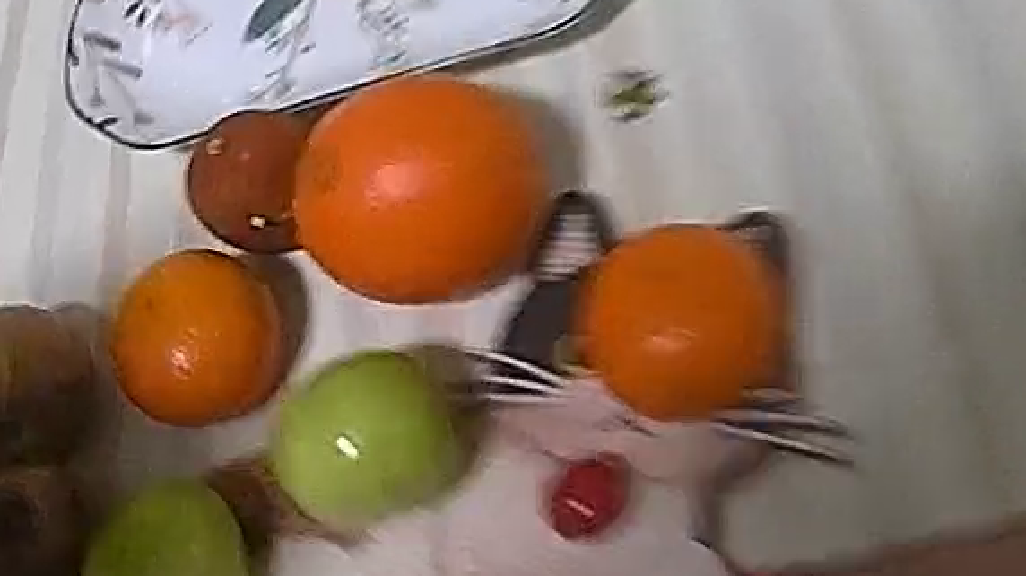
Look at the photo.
Would the apple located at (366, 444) be too wide to fit between fingers spread 3.9 inches apart? Answer yes or no. No.
Check this for me: is the big orange located at (684, 322) wider than 4.4 inches? Answer yes or no. No.
To be placed on the big orange located at (684, 322), does the apple have to go down or up in the frame? up
The apple stays put; if you carried the big orange located at (684, 322) there, would you move it right or left across the image? left
